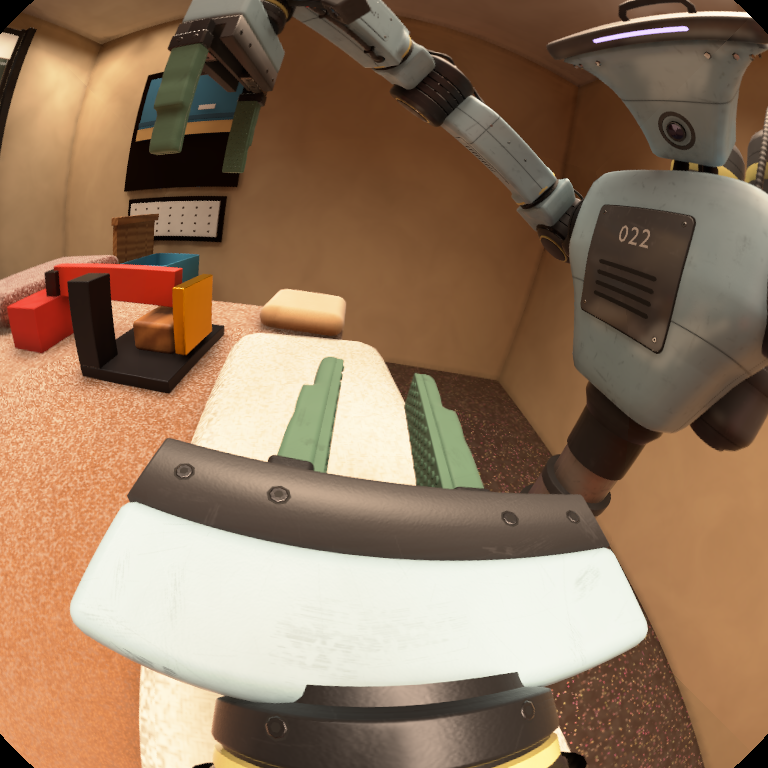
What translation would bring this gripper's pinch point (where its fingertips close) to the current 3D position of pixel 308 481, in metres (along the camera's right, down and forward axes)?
(-0.011, 0.020, -0.092)

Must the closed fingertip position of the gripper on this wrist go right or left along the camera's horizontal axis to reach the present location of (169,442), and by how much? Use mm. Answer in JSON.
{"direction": "left", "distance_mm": 44}

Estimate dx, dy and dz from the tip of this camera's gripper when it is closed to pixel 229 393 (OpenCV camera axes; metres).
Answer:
(-0.137, 0.009, 0.110)

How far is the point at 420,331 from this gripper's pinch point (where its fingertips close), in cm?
234.0

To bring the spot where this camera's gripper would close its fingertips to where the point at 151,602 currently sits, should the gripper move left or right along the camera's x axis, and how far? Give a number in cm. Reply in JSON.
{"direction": "left", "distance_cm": 3.0}

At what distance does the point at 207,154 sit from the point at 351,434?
96.94 inches

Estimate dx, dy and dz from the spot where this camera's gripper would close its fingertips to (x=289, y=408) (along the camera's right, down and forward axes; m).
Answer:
(-0.077, 0.021, 0.109)

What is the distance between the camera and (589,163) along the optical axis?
150.6 cm

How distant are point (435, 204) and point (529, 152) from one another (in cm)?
187.9

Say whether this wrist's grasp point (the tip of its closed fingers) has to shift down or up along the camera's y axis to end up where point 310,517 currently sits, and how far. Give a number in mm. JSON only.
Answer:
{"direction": "down", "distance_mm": 25}

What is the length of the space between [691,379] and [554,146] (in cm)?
263.5

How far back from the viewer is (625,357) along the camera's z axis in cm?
25.5

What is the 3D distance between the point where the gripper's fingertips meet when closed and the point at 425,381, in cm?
2.5

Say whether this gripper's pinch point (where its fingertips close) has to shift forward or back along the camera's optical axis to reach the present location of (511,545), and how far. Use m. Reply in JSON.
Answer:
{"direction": "back", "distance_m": 0.097}

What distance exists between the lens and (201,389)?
382 mm

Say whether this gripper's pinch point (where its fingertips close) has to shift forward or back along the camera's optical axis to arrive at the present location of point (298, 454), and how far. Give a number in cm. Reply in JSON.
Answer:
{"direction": "back", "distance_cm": 6.9}

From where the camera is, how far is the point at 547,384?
2008 millimetres

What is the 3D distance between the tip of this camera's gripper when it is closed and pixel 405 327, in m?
2.307

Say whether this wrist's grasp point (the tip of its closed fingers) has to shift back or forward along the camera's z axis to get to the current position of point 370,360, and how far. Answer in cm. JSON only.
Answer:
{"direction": "forward", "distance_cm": 23.1}

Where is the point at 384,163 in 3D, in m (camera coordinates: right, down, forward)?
(0.003, -1.515, 1.784)
